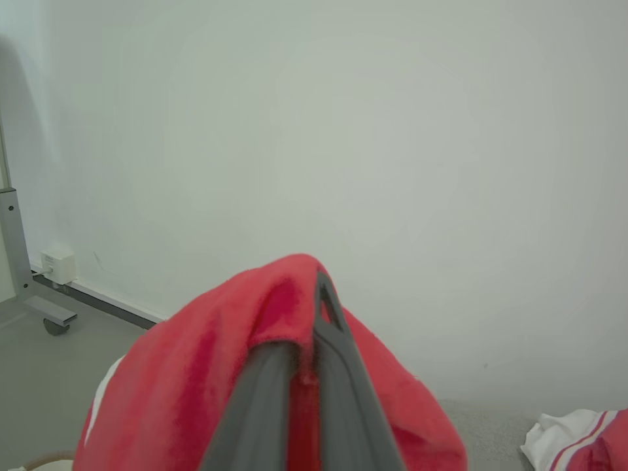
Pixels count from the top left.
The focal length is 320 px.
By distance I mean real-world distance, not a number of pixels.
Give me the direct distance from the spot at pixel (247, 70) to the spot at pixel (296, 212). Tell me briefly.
About 28.3 centimeters.
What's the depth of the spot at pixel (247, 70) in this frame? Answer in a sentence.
Its depth is about 62.8 centimeters.
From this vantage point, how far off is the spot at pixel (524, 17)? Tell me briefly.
About 47.0 centimeters from the camera.
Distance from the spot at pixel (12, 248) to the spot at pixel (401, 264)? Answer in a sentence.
That's roughly 96.7 centimeters.
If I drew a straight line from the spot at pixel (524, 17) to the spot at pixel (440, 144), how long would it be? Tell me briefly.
Just about 20.3 centimeters.
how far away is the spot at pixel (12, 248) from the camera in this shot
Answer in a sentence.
That's 79.4 centimeters.
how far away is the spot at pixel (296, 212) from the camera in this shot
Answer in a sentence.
It's 67.1 centimeters away.
